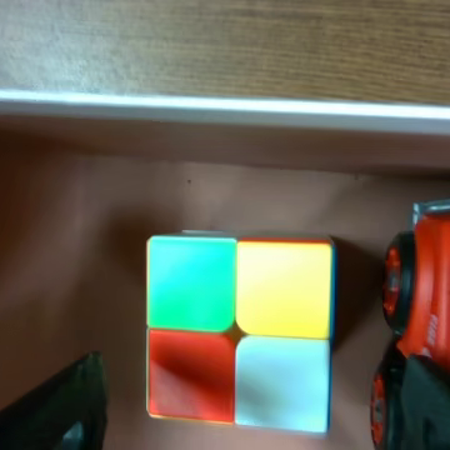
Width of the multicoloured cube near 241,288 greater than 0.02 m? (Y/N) Y.
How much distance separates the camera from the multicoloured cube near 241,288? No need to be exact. About 0.10 m.
